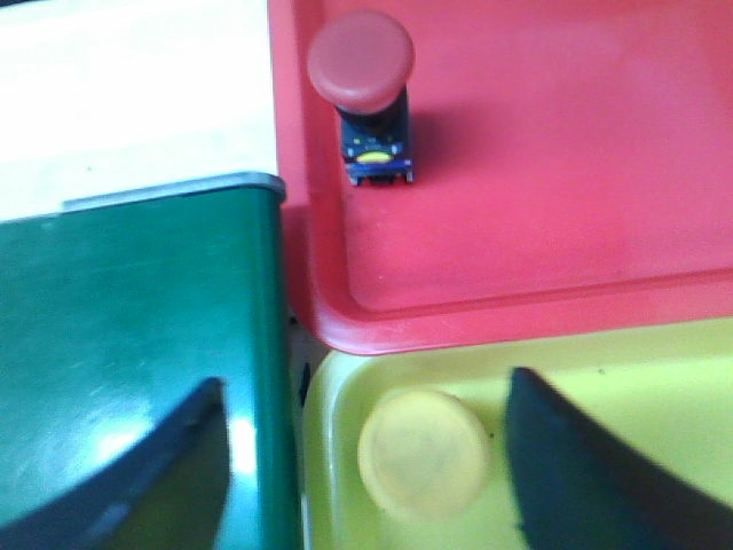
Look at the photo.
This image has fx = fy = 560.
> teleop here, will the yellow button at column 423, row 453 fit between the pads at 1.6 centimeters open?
No
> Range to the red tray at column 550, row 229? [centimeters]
About 25.6 centimeters
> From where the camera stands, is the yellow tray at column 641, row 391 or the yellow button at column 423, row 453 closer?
The yellow button
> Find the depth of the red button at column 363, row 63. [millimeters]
About 203 millimeters
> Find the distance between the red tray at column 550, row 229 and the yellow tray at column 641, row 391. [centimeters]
About 7.7 centimeters
